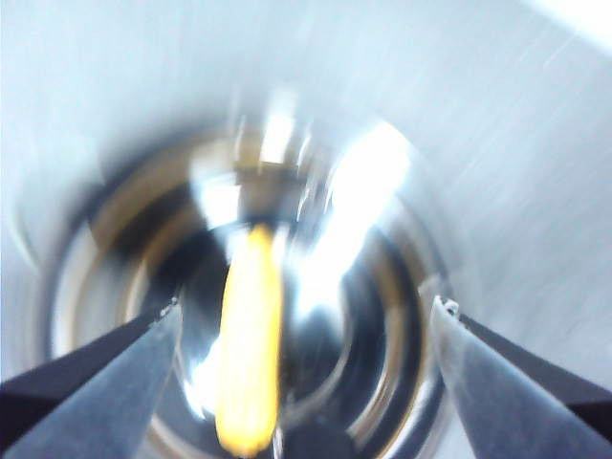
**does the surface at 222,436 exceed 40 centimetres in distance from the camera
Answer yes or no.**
no

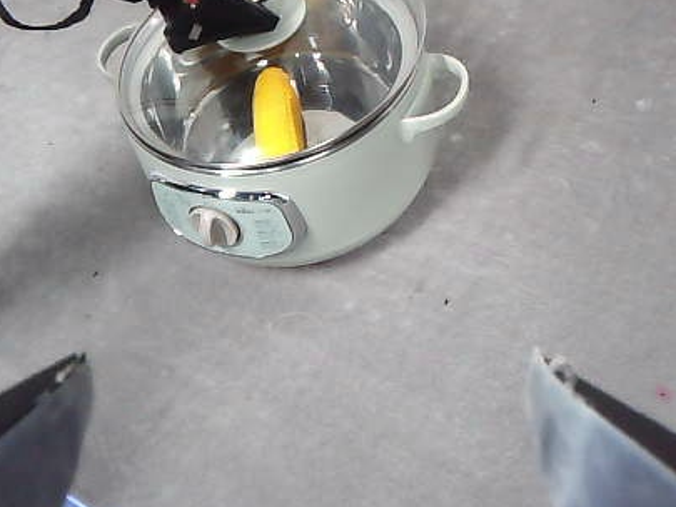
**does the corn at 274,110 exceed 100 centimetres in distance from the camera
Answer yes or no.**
no

